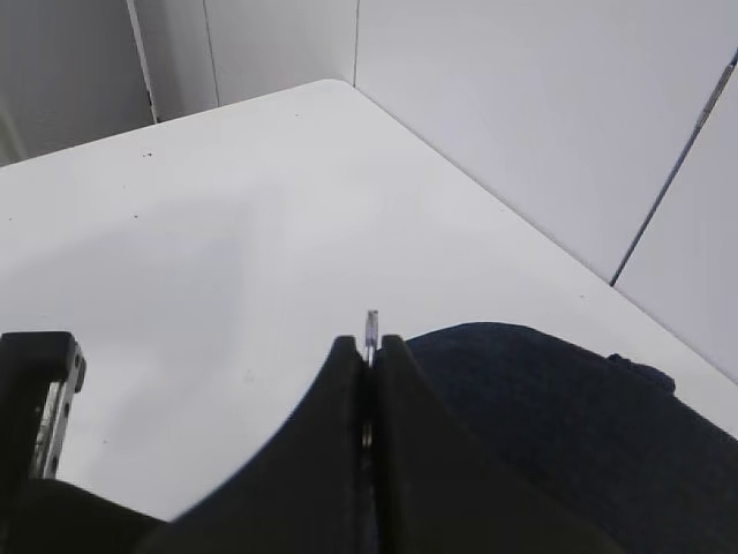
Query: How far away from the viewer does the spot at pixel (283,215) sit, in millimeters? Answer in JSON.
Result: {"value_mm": 580}
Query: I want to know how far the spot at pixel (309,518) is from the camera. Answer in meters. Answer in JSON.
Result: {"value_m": 0.061}
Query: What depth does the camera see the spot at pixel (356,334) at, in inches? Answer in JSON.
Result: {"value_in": 18.5}
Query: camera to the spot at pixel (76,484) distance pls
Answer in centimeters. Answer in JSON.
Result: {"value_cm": 36.6}
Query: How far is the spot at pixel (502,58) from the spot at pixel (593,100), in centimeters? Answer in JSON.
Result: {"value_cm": 10.7}
